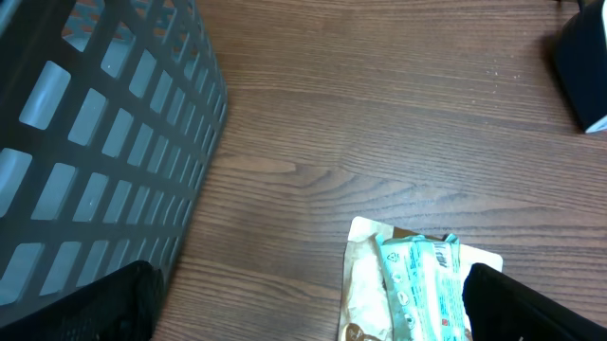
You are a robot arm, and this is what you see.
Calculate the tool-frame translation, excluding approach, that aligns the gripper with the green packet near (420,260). right by 4.2 in and down by 5.0 in
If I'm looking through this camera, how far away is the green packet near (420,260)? 11.2 in
